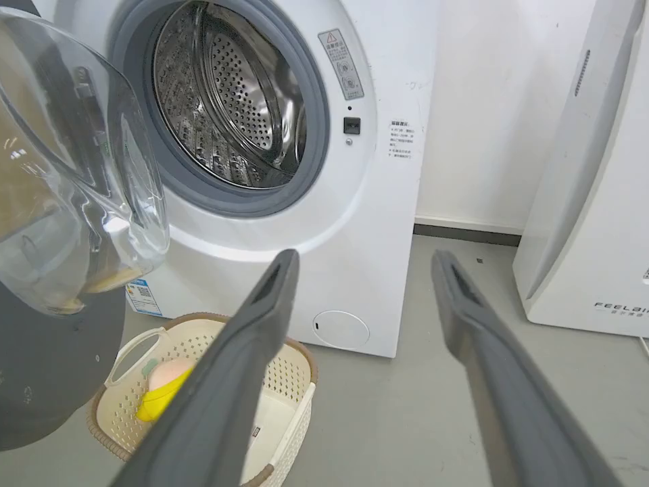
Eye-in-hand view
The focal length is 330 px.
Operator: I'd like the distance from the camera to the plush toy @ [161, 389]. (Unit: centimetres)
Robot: 54.3cm
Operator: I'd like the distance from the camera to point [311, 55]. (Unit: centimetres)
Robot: 40.7cm
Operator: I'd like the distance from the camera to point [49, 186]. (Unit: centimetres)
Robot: 28.2cm
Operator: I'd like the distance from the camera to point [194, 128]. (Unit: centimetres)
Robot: 71.4cm
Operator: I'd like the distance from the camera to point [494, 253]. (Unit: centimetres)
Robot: 97.0cm
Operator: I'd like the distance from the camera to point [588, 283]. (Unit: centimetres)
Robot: 61.7cm
